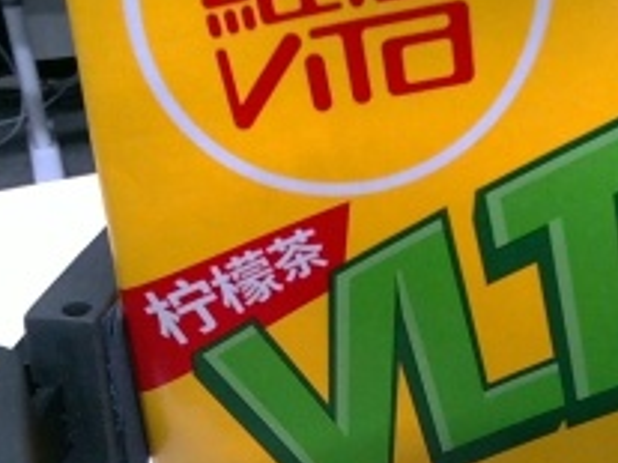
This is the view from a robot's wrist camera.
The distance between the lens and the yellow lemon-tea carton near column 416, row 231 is 6.9 cm.
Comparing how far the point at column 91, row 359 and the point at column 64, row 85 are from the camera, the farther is the point at column 64, row 85.
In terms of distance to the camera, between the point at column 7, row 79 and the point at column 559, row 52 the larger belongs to the point at column 7, row 79.
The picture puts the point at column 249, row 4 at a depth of 6.1 cm.
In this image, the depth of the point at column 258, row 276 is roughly 7.2 cm.
